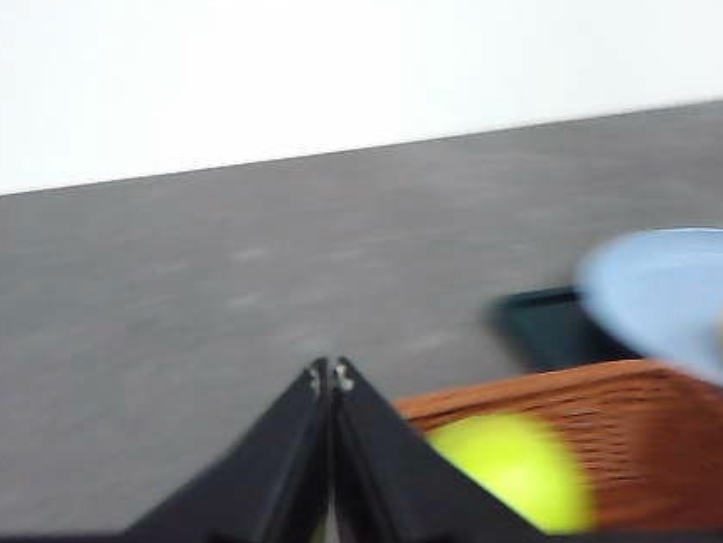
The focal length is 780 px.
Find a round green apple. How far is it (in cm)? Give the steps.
Location: (509, 453)
Edges: (464, 418), (591, 513)
Apparent size = √((591 - 464)² + (513 - 418)²) = 159 px
Actual size ≈ 6.6 cm
Depth = focal length · actual size / apparent size = 780 · 6.6 / 159 = 32.4 cm
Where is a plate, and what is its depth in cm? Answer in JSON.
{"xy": [662, 290], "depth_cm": 56.5}
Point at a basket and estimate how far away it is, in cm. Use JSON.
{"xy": [677, 456], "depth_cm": 39.0}
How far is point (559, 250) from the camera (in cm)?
63.1
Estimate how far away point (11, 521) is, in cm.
40.5
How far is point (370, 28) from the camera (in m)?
0.791
